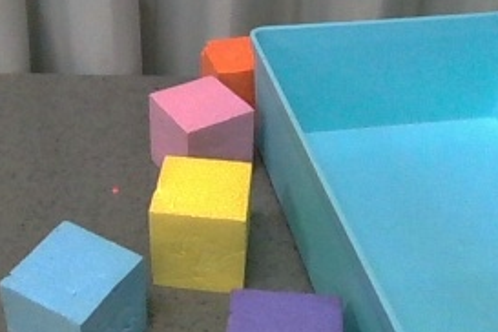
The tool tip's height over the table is 11in.
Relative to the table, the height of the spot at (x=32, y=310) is 2in.
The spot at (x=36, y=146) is 0in above the table.
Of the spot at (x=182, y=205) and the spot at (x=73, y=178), the spot at (x=182, y=205) is higher.
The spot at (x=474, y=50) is 3in above the table.
